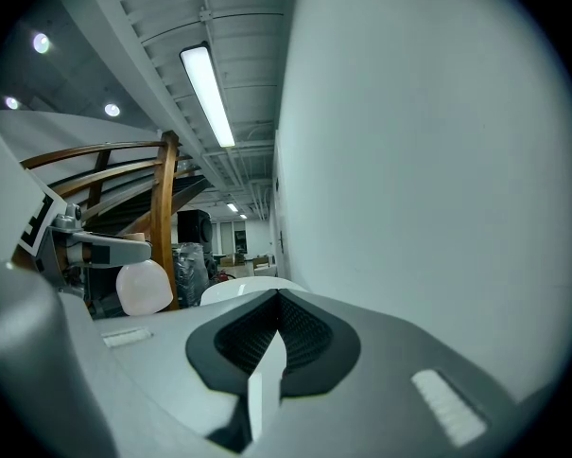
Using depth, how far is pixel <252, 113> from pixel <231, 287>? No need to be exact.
182 centimetres
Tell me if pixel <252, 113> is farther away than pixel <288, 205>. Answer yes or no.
yes
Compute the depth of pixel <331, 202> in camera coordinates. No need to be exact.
43 centimetres
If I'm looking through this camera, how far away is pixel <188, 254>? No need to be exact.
153 centimetres
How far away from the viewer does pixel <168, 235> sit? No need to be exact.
113 centimetres
